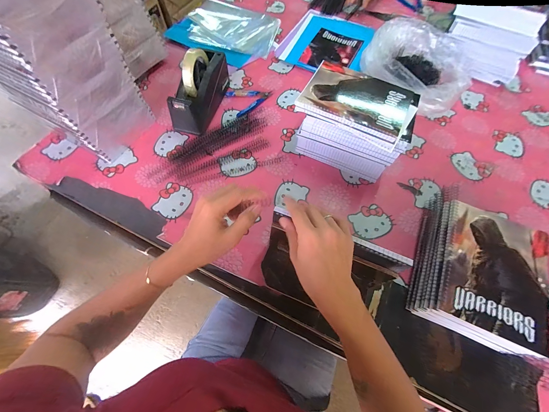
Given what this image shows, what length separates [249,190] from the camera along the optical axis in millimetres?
333

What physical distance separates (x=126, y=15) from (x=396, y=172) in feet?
2.468

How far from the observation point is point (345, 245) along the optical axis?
1.012ft

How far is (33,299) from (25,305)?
3.3 cm

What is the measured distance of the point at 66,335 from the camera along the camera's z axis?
0.317 m

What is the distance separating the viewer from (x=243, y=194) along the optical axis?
1.073ft

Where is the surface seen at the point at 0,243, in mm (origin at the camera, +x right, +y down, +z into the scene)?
(-1335, 181, 1196)

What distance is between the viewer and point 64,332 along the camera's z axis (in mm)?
319

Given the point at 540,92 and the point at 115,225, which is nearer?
the point at 115,225

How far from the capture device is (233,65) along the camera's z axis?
729 millimetres

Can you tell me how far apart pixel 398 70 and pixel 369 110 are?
0.257 meters

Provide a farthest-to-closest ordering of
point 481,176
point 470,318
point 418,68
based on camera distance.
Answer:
point 418,68
point 481,176
point 470,318

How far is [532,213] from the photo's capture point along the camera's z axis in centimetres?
54.8

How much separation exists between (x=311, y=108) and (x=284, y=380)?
0.566 meters

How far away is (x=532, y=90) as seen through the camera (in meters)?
0.731

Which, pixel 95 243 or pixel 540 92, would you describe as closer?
pixel 540 92

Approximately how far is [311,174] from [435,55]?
55.8cm

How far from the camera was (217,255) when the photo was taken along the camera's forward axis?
324 mm

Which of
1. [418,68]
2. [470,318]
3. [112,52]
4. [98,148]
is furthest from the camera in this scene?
[418,68]

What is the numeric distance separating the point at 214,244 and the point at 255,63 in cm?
64.7

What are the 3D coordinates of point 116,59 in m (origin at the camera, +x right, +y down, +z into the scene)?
(-0.299, -0.277, 0.463)

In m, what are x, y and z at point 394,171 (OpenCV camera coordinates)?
(0.284, -0.082, 0.581)
